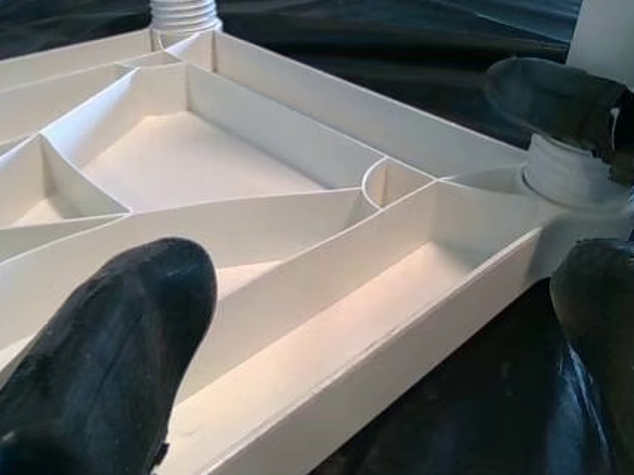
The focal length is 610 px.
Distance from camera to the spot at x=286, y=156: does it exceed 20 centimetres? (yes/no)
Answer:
Yes.
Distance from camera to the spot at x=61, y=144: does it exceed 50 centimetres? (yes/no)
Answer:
No.
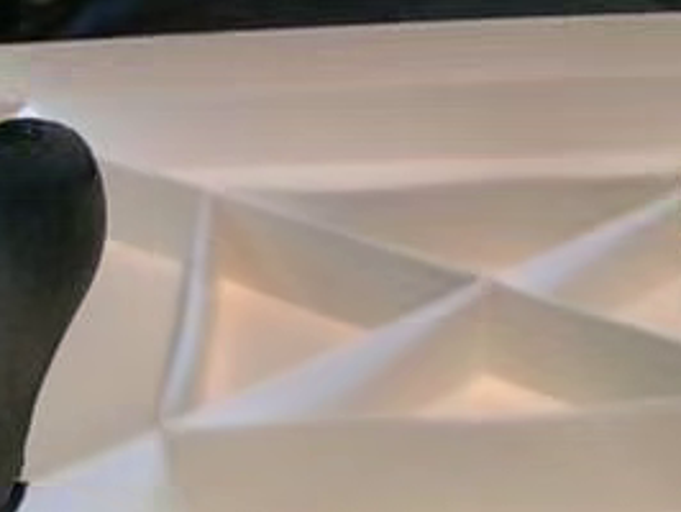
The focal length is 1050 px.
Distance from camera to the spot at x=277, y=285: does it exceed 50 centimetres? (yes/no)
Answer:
No.
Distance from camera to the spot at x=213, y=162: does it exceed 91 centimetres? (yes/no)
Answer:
No.
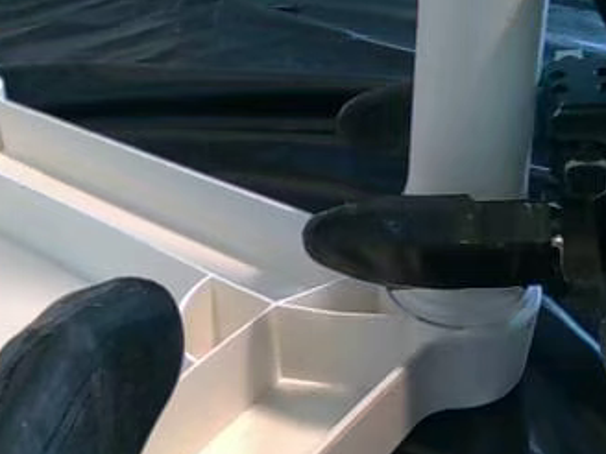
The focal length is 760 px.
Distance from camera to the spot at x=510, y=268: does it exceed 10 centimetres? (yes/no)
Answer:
Yes.
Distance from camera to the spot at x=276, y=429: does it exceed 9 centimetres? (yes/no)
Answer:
Yes.
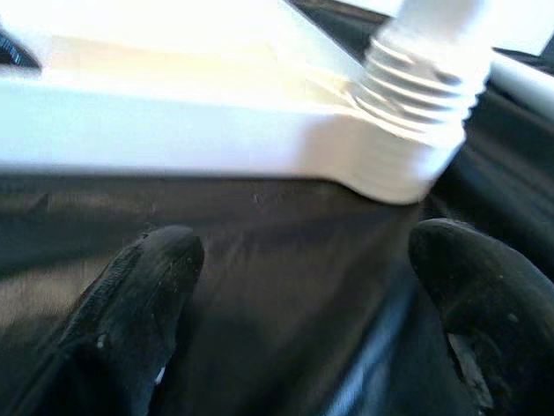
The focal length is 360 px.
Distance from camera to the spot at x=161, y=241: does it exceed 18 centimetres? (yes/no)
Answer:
No.
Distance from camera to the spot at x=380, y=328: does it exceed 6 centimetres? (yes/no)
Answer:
Yes.
